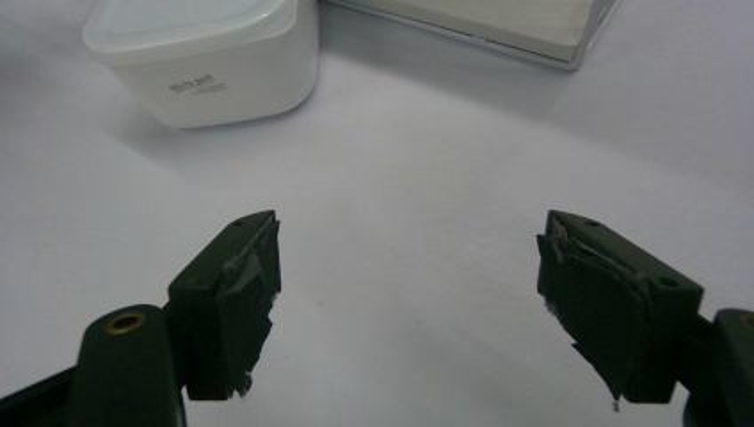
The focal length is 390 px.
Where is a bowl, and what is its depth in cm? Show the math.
Location: (210, 57)
Edges: (104, 64), (317, 64)
Apparent span = 317 - 104 = 213 px
Actual span ≈ 10.5 cm
Distance = focal length · actual span / apparent span = 390 · 10.5 / 213 = 19.2 cm
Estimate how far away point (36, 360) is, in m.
0.174
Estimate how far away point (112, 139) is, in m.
0.242
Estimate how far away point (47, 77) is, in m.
0.288
